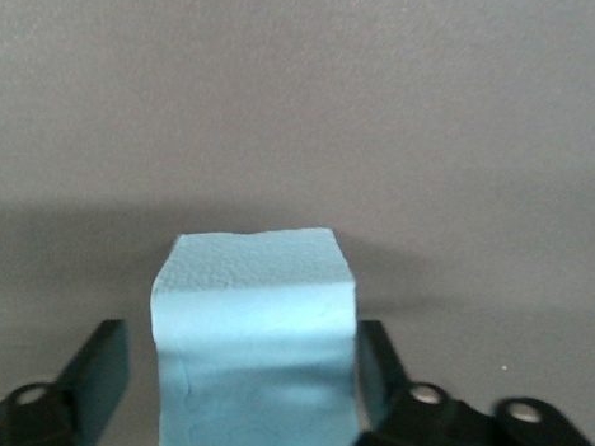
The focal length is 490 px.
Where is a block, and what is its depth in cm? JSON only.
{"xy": [253, 313], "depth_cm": 13.3}
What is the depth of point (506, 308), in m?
0.201
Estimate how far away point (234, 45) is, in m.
0.187
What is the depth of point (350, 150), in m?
0.192
